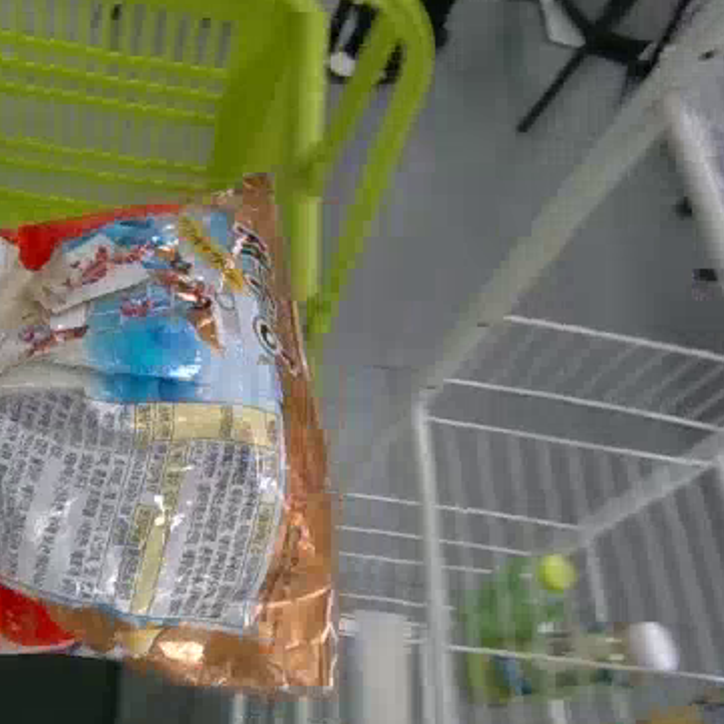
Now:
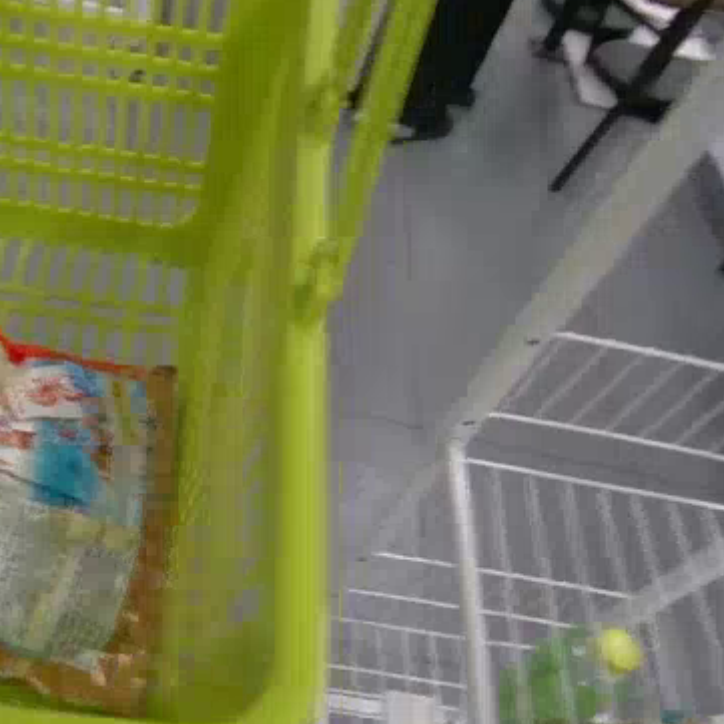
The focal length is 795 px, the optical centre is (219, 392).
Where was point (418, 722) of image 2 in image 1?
[388, 637]
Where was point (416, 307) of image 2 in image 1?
[387, 252]
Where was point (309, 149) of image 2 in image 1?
[305, 203]
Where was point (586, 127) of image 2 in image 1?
[554, 67]
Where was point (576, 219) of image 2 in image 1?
[541, 162]
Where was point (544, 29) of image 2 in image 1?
out of view
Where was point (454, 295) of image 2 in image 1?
[423, 240]
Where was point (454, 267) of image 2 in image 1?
[423, 212]
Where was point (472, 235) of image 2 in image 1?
[441, 179]
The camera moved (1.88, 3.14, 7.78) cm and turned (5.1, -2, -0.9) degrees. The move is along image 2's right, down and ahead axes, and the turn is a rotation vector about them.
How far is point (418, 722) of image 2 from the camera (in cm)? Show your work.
Same point in image 1: (388, 637)
Lens distortion: small
With the camera's turn undone = (388, 637) rotated by (-5.1, 2, 0.9) degrees = (419, 722)
Parallax in x = 419 − 418 = 1 px, too small to triangulate
Estimated depth ≈ 68.6 cm
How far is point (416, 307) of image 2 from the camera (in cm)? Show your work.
Same point in image 1: (387, 252)
Lens distortion: small
With the camera's turn undone = (387, 252) rotated by (-5.1, 2, 0.9) degrees = (416, 326)
Parallax in y = 326 − 307 = 19 px
Pixels from centre = 326 − 392 = -66 px
Depth = (focal length × move down − pixels from centre × move ahead) / parallax = (795 × 3.14 − (-66) × 7.78) / 19 = (2496.3 − (-513.48)) / 19 = 3009.78 / 19 = 158.4 cm
